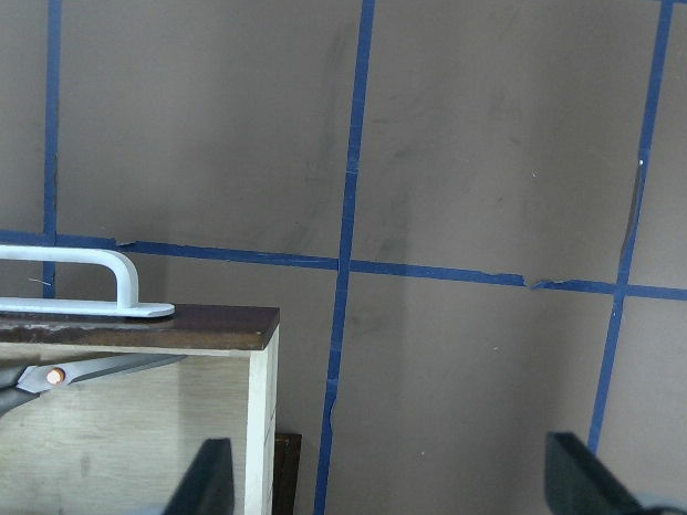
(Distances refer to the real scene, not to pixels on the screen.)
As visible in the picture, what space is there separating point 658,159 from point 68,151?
486 millimetres

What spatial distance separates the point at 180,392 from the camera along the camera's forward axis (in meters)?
0.32

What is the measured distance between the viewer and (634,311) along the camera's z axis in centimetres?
44.0

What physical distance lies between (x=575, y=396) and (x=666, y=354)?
0.09m

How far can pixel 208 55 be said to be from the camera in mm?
406

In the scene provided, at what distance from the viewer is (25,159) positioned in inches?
16.45

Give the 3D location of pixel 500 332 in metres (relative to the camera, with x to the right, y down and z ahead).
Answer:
(0.136, 0.065, 0.442)

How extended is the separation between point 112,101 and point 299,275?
0.674 ft

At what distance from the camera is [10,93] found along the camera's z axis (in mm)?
410

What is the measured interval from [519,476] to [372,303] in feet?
0.69

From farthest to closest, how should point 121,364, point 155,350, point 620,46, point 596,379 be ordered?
point 596,379 > point 620,46 > point 121,364 > point 155,350

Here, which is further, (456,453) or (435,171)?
(456,453)

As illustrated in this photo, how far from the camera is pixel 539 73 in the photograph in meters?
0.41

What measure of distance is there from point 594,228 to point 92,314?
1.255 ft

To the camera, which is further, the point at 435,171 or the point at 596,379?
the point at 596,379

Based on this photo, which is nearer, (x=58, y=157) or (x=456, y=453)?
(x=58, y=157)

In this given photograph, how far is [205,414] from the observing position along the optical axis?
0.32 meters

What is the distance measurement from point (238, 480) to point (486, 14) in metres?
0.39

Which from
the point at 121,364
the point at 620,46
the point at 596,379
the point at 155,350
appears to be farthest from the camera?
the point at 596,379

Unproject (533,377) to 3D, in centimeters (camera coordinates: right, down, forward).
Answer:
(16.8, 10.6, 44.8)

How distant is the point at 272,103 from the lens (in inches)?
16.22

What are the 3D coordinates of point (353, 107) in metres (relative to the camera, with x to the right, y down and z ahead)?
(0.008, -0.121, 0.413)

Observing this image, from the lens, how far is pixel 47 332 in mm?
250
